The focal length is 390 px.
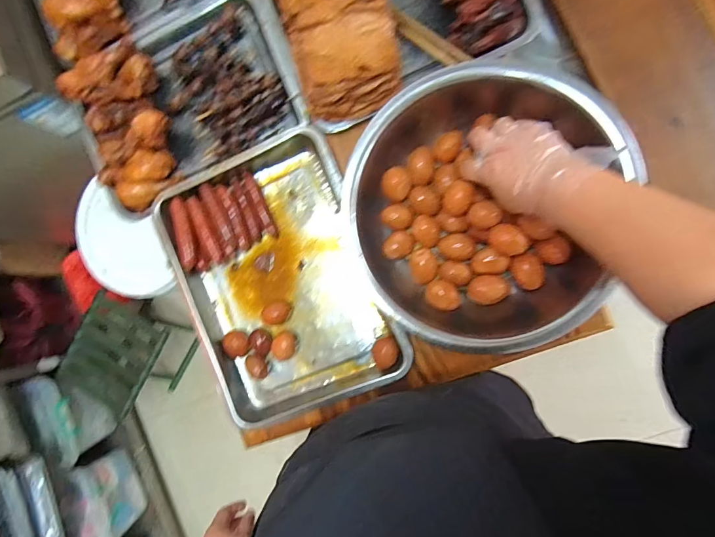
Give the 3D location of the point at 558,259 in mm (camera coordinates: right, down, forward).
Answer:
(270, -10, 550)

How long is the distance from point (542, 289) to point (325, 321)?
321 mm

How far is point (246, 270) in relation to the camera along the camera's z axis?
0.627 m

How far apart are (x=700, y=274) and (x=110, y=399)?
1522 millimetres

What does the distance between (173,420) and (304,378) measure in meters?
1.099

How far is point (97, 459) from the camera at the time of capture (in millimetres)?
1161

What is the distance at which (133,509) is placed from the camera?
1201 mm

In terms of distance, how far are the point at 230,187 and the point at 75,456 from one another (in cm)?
104.9

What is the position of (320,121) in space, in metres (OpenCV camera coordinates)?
(-0.057, -0.220, 0.599)

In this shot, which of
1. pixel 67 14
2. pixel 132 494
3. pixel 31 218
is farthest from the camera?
pixel 132 494

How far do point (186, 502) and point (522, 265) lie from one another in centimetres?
146.4

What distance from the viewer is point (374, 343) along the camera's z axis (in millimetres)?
591

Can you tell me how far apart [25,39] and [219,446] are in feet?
4.337

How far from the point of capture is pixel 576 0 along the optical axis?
2.813 ft

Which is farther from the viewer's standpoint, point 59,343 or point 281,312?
point 59,343

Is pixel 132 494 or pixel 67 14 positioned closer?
pixel 67 14

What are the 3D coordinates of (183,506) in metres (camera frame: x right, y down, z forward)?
(-0.642, 0.876, 1.376)

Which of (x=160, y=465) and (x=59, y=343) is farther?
(x=160, y=465)

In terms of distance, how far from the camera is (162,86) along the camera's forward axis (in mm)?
629

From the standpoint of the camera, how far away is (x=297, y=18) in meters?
0.540

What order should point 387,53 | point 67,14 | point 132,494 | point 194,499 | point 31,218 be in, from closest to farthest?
point 387,53
point 67,14
point 31,218
point 132,494
point 194,499

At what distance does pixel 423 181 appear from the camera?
58.0 centimetres

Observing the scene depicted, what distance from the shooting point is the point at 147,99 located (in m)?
0.635
